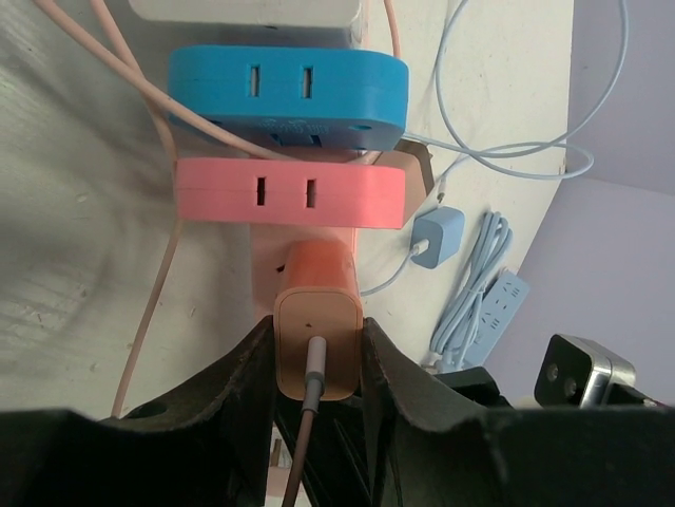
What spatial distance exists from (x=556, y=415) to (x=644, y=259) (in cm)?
83.5

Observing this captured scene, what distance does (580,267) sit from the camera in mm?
736

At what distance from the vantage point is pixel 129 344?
17.0 cm

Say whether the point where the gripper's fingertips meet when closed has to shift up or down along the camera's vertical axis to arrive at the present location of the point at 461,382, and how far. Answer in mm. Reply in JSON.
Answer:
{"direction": "down", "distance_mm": 44}

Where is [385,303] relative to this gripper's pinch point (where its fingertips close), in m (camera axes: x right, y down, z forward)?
(0.043, 0.015, 0.198)

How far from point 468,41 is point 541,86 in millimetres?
224

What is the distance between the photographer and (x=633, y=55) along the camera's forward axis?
0.518 m

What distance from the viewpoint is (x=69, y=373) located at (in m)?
0.153

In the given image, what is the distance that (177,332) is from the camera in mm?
187

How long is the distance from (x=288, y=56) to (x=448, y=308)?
0.415 meters

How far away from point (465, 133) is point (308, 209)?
29.2 centimetres

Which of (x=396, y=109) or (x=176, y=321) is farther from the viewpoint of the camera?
(x=176, y=321)

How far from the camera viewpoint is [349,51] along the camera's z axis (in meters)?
0.097

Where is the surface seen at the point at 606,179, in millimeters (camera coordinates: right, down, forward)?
(491, -145, 761)

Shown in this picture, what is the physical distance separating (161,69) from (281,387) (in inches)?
4.56

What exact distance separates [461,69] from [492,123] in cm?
10.0

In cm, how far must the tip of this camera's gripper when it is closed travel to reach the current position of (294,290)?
3.4

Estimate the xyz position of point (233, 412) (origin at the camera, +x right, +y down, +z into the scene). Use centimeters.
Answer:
(-2.2, 3.1, 8.1)

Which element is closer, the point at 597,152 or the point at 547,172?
the point at 547,172

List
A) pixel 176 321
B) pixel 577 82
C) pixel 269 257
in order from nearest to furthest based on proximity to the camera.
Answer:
pixel 269 257 < pixel 176 321 < pixel 577 82

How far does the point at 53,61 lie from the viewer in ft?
0.391

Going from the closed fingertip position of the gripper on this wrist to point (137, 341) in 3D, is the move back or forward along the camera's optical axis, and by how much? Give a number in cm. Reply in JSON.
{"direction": "forward", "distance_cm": 2.4}

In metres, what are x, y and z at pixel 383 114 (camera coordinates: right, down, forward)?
(0.010, -0.035, 0.101)

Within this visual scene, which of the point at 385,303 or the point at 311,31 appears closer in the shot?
the point at 311,31

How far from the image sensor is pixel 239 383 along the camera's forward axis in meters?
0.089

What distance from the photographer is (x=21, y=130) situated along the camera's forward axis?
0.119 metres

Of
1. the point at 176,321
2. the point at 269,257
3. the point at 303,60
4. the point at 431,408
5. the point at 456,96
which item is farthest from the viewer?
the point at 456,96
